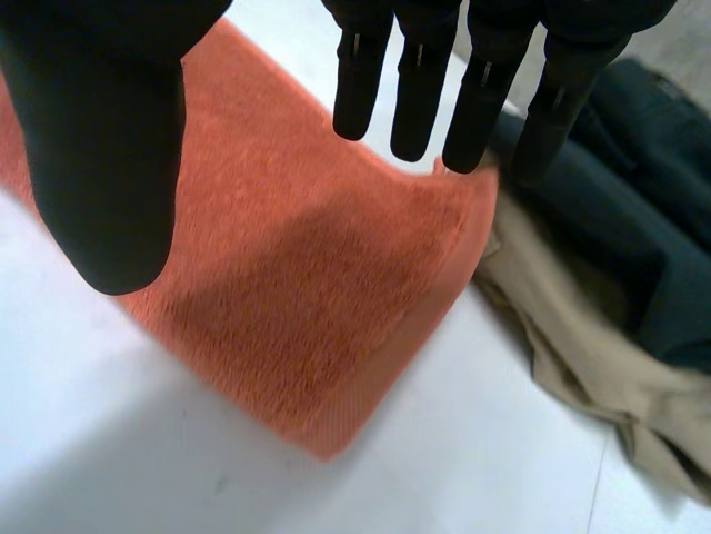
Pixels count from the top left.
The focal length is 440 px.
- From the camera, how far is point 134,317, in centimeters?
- Looks like 16.3 centimeters.
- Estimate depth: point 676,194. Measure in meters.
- Approximately 0.213 meters.
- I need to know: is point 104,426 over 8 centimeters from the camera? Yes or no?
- yes
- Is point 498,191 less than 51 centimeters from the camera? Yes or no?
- yes
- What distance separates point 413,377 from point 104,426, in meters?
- Looks like 0.129 meters.
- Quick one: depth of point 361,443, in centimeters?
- 17.6 centimeters or so.
